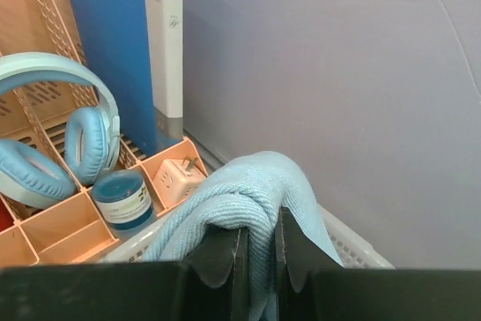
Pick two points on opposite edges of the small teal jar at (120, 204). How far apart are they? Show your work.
Actual span ≈ 6.1 cm
Edges: (102, 215), (147, 190)
Apparent span = √((147 - 102)² + (215 - 190)²) = 51 px
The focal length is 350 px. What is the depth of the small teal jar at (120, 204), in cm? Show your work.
Distance from the camera = focal length × actual span / apparent span = 350 × 6.1 / 51 = 41.9 cm
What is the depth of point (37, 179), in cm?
42.1
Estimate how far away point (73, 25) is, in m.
0.551
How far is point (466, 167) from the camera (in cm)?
33.6
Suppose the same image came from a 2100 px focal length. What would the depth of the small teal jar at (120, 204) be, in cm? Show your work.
Distance from the camera = focal length × actual span / apparent span = 2100 × 6.1 / 51 = 251.2 cm
